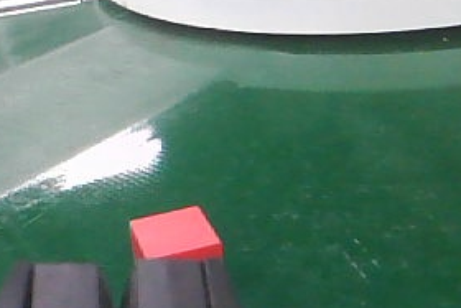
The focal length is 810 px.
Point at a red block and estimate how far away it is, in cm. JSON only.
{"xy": [180, 233], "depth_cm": 37.3}
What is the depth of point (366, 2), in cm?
63.7
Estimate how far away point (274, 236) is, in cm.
42.3
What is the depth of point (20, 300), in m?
0.105
